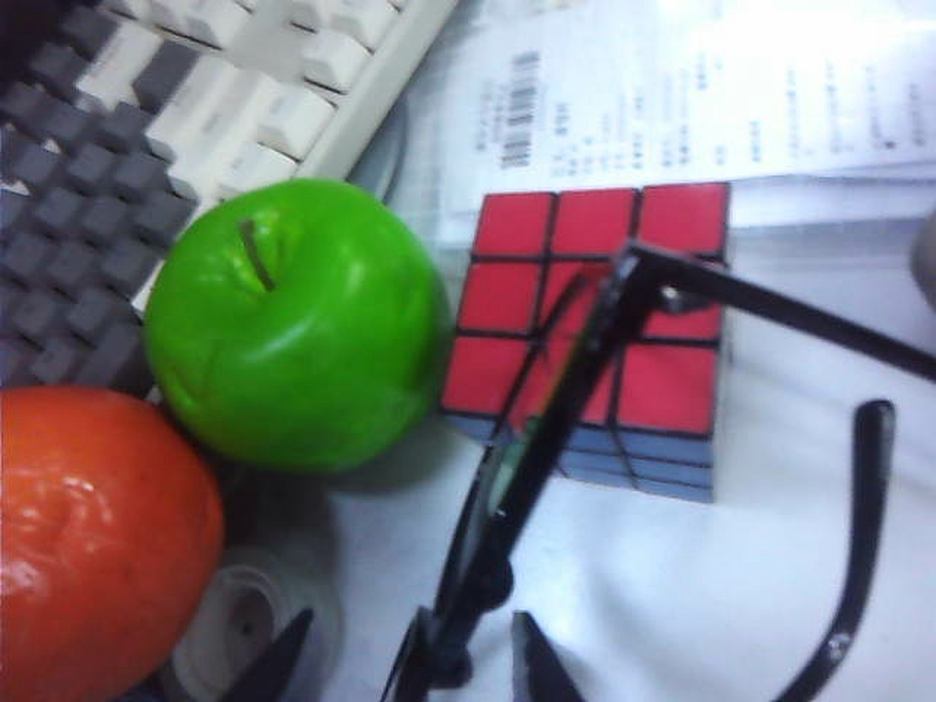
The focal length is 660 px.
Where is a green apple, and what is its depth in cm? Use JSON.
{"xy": [297, 328], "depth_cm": 15.5}
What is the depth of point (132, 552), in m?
0.153
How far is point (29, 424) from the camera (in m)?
0.150
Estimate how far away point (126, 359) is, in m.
0.211
